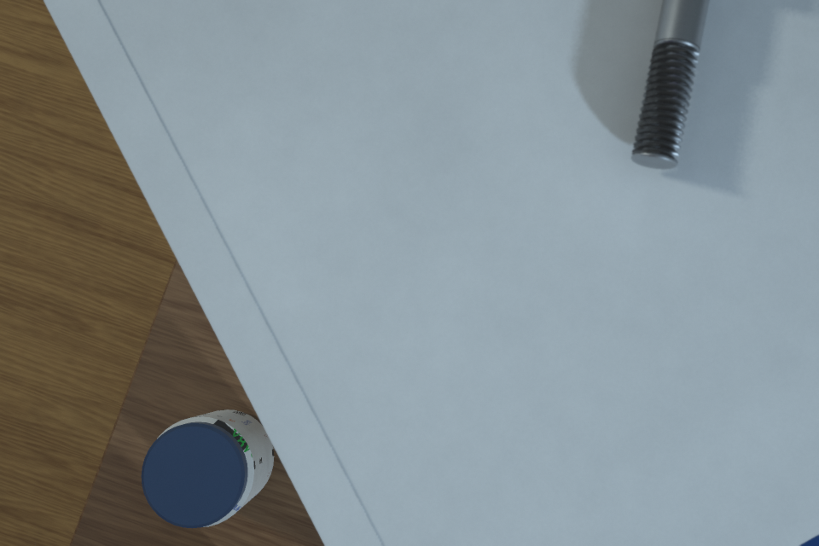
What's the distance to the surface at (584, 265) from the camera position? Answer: The depth is 23.4 centimeters.
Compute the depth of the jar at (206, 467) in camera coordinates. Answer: I'd say 55.7 centimeters.
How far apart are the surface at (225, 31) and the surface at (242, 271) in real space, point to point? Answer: 6.5 centimeters or so.
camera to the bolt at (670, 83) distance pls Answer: 22.5 centimeters.
